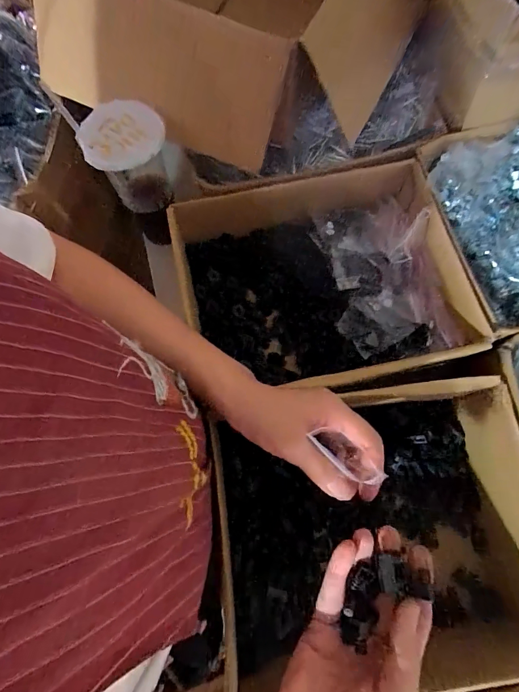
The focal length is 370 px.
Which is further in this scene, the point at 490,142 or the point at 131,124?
the point at 490,142

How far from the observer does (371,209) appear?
0.489 metres

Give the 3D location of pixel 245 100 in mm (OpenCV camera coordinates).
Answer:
(-18, -300, 446)

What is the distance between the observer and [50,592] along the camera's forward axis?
14.7 cm

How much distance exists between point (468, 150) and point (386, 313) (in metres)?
0.222

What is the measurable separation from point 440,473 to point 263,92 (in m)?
0.491

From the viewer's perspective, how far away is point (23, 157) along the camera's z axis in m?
0.486

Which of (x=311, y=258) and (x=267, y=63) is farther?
(x=311, y=258)

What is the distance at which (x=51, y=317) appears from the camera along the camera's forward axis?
20.0cm

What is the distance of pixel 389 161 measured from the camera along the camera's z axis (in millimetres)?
458

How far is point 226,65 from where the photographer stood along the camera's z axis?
40.0 cm

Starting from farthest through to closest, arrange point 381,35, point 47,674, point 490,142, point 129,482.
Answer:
point 381,35 → point 490,142 → point 129,482 → point 47,674

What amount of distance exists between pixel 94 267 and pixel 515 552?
54.0 centimetres

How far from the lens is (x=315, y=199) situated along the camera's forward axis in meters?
0.472

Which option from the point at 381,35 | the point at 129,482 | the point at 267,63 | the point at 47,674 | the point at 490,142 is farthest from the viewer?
the point at 381,35

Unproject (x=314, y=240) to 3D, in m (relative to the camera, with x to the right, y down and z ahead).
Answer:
(0.074, -0.141, 0.491)

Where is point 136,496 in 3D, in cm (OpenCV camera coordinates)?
(-6.7, 8.2, 19.9)

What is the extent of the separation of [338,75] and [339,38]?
145 millimetres

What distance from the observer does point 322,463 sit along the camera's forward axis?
0.295m

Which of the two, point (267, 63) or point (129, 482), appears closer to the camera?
point (129, 482)

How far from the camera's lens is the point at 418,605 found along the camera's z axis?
9.88 inches

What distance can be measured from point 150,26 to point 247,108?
130mm

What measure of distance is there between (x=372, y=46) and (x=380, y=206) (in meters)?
0.557
